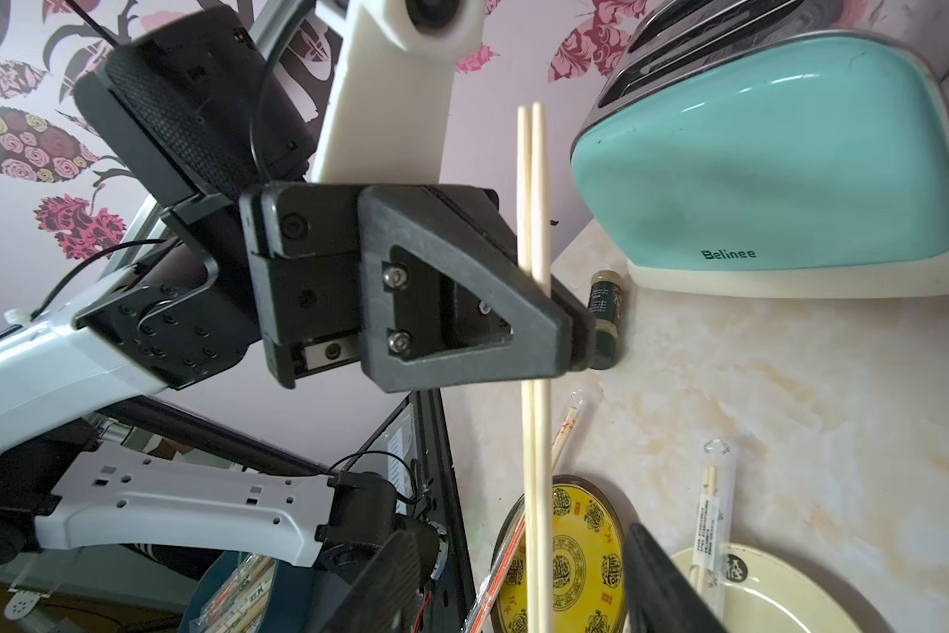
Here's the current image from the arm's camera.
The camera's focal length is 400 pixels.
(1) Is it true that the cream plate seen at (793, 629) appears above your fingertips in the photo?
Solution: no
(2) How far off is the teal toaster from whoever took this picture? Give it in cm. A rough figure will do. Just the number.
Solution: 24
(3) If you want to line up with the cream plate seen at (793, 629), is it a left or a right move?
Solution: right
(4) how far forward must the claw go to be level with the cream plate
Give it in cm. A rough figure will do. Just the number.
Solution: 7
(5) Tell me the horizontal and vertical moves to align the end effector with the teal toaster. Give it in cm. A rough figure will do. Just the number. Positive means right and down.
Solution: [16, -6]
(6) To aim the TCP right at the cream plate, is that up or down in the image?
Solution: down
